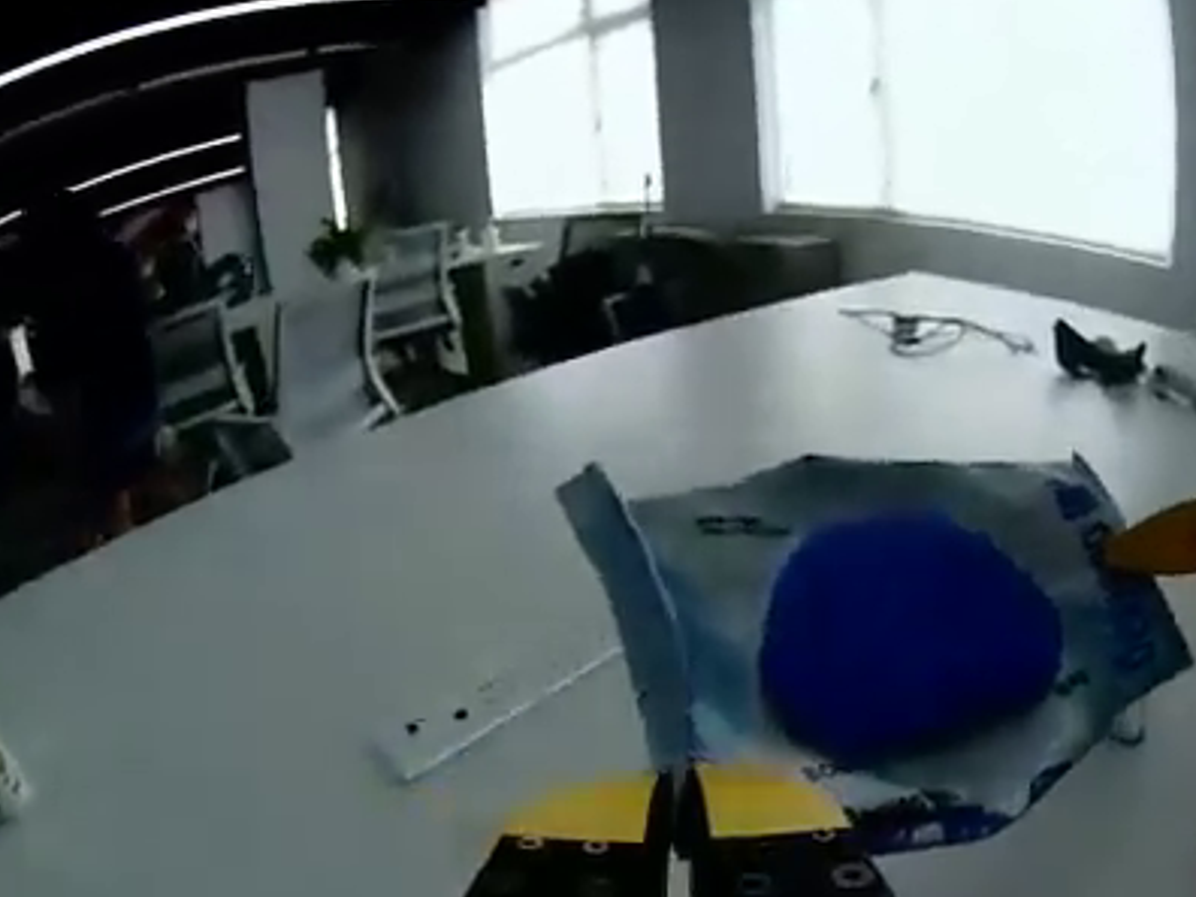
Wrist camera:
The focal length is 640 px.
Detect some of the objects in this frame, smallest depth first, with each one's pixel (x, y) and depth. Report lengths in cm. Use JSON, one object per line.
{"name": "white power strip", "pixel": [412, 747], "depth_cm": 35.6}
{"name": "black plastic object", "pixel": [1082, 357], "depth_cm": 89.2}
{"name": "black cable", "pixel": [910, 333], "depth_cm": 109.5}
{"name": "office chair", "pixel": [330, 382], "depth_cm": 183.8}
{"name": "office chair", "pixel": [191, 357], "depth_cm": 214.6}
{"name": "green potted plant", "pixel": [336, 249], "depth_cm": 281.9}
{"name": "office chair", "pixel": [415, 300], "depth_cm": 288.9}

